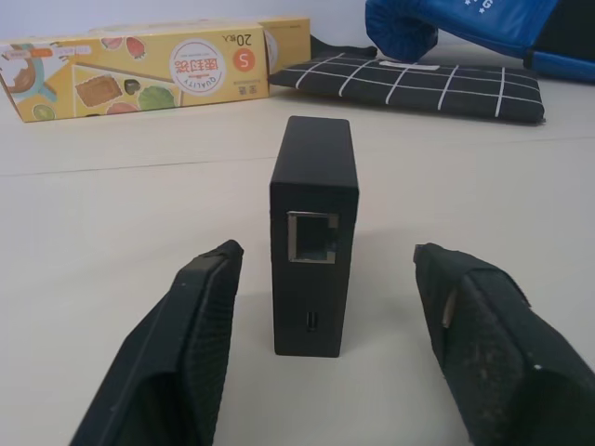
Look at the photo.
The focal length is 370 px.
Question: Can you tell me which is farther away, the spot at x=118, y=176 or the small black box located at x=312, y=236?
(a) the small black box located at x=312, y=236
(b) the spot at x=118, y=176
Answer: (b)

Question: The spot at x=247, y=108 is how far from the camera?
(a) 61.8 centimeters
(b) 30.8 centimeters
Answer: (b)

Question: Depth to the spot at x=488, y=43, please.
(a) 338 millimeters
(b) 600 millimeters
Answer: (a)

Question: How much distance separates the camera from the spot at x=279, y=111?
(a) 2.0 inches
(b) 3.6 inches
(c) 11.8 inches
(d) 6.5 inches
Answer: (c)

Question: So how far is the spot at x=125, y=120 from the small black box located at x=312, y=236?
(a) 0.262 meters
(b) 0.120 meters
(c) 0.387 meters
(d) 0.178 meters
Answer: (a)

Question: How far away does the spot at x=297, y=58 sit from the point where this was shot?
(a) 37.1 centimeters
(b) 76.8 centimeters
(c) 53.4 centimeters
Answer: (a)

